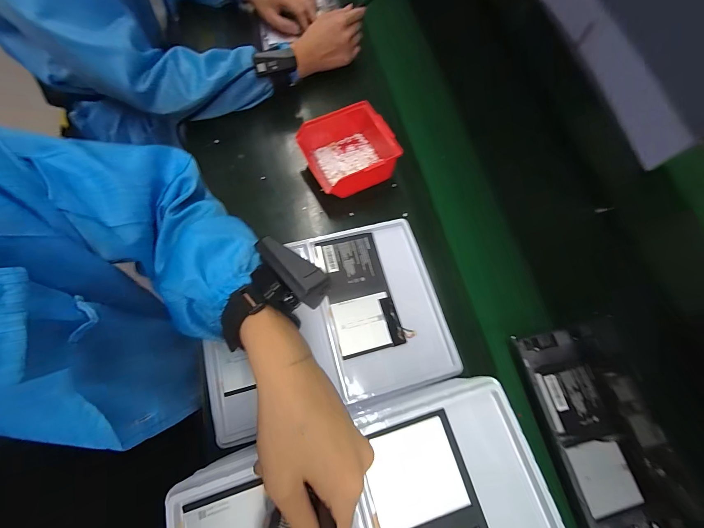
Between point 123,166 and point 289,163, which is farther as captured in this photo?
point 289,163

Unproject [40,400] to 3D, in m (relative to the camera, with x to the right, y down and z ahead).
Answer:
(-0.175, 0.077, 0.174)

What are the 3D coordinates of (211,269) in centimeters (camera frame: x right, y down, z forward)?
(-11.6, 0.5, 25.7)

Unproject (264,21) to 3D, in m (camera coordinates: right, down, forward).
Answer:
(-0.174, -0.480, 0.612)

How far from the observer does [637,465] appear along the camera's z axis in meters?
0.390

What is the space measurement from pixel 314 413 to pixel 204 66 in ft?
1.826

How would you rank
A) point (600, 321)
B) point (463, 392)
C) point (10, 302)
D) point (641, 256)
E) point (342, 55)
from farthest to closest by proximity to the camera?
point (641, 256)
point (342, 55)
point (600, 321)
point (463, 392)
point (10, 302)

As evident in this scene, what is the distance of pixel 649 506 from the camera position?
1.234 feet

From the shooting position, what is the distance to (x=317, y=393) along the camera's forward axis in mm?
219

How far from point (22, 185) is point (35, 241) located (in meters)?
0.036

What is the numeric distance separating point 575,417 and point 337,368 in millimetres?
316

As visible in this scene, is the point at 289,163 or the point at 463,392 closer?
the point at 463,392

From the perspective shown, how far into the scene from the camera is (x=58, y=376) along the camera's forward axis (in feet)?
0.598

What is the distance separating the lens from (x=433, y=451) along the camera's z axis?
14.28 inches

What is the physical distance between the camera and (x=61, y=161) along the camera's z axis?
0.806ft

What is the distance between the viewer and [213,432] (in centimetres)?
38.0

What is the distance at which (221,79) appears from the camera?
1.637 feet

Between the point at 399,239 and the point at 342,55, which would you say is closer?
the point at 399,239

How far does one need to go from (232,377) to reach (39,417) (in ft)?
0.771

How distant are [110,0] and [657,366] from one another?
2.859 ft

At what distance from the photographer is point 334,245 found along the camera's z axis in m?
0.474

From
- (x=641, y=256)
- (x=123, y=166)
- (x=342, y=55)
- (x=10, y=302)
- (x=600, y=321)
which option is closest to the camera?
(x=10, y=302)

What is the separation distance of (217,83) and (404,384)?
0.542m
